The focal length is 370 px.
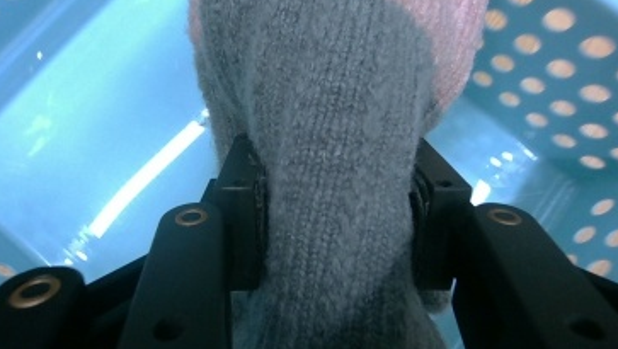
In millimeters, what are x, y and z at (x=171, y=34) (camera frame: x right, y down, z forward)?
(-73, -74, 193)

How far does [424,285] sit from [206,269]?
51mm

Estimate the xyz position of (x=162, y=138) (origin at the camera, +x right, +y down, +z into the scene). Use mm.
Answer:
(-74, -18, 185)

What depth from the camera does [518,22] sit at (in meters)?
0.14

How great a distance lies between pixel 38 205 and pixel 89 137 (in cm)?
4.0

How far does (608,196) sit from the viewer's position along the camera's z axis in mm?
159

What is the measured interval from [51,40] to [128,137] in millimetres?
65

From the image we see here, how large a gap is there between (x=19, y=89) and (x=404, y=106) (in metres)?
0.20

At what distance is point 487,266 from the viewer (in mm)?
67

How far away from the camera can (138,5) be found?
0.19 m

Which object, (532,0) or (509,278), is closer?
(509,278)

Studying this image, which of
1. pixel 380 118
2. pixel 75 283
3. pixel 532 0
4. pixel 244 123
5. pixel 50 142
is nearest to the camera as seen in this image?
pixel 75 283

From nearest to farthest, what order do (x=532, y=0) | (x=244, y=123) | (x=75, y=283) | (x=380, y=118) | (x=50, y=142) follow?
1. (x=75, y=283)
2. (x=380, y=118)
3. (x=244, y=123)
4. (x=532, y=0)
5. (x=50, y=142)

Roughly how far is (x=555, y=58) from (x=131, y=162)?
19.3 cm

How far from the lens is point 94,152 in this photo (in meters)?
0.18

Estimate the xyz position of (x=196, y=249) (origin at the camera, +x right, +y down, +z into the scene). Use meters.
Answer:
(-0.020, 0.014, 0.067)

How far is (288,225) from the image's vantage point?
0.261 ft

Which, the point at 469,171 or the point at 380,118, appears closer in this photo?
the point at 380,118

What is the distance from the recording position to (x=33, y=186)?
17.7cm

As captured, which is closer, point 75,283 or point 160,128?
point 75,283

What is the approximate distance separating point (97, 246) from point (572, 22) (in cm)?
21.8

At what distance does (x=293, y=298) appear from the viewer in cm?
7.7

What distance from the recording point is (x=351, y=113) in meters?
0.08
